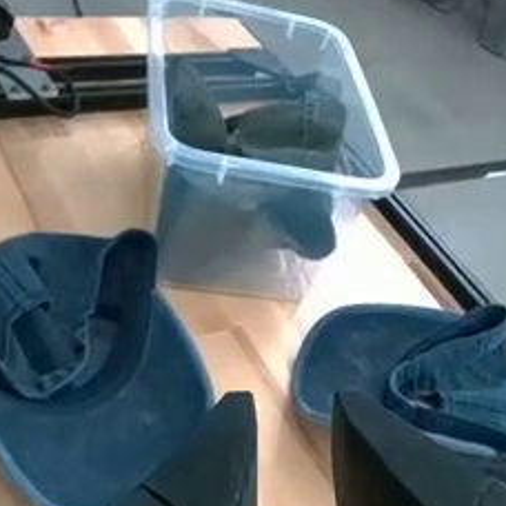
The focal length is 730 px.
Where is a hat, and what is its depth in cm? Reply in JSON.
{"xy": [36, 320], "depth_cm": 52.1}
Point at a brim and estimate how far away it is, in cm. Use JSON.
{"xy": [358, 342], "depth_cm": 59.3}
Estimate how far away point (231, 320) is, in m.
0.60
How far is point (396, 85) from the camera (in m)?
2.84
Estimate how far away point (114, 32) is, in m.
0.85
